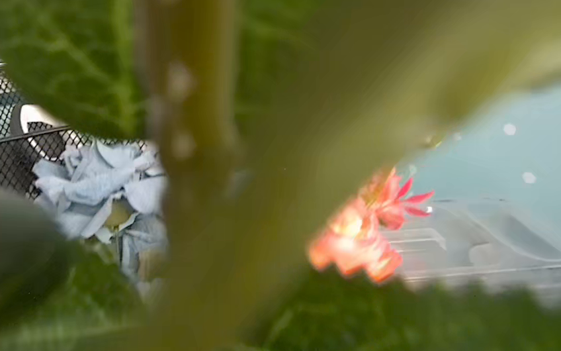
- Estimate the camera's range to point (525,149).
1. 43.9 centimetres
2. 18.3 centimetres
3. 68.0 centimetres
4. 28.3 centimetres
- 3
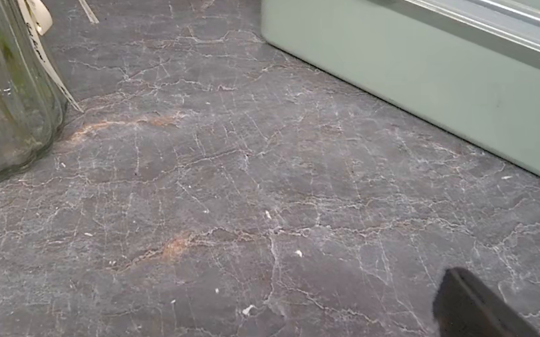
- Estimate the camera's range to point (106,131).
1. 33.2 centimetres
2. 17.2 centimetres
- 1
